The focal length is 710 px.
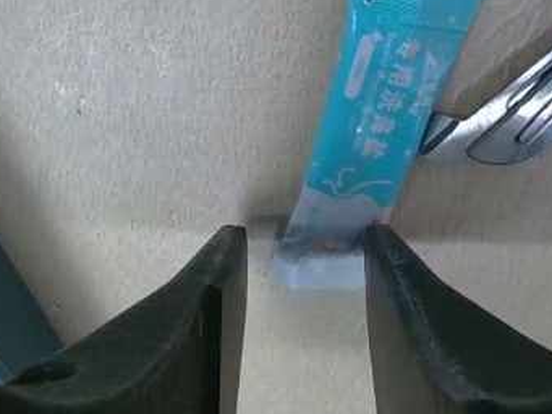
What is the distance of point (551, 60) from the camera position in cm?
12.7

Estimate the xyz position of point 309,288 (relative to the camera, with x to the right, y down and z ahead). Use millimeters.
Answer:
(8, 19, 165)

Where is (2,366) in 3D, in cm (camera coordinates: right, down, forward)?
(-5.7, 3.3, 15.1)

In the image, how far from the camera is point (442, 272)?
15.9 centimetres

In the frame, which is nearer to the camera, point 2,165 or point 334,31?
point 334,31

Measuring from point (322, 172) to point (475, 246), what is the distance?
0.04 m

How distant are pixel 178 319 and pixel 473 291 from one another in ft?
0.29

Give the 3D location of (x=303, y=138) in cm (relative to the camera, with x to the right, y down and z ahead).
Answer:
(0.6, -1.4, 14.3)

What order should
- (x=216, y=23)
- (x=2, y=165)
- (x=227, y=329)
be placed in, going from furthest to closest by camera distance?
(x=2, y=165), (x=216, y=23), (x=227, y=329)

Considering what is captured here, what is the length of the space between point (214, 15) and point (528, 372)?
8.6cm

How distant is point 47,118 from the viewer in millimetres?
145

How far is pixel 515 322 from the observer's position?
0.17 m

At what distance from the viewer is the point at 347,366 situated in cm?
17.7

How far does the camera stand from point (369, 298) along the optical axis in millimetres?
139

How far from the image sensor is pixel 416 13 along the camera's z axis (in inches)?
4.70

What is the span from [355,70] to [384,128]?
13 mm

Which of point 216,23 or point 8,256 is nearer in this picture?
point 216,23

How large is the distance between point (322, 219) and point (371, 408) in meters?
0.07

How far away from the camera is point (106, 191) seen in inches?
6.06

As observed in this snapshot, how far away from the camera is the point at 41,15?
0.13m

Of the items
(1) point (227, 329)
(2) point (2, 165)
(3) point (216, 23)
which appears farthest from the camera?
(2) point (2, 165)
